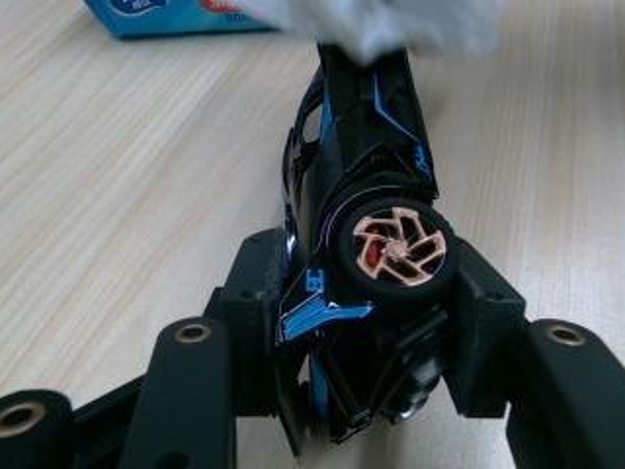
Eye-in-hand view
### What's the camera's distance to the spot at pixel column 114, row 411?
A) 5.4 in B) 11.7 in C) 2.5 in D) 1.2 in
C)

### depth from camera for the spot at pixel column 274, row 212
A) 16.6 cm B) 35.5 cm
A)

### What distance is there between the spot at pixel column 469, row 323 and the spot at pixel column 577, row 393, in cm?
2.0 cm

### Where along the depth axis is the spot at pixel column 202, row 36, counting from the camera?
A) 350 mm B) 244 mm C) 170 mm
B)

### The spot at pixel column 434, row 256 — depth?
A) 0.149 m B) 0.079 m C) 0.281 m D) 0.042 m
B)

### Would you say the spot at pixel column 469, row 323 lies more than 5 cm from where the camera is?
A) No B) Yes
B)

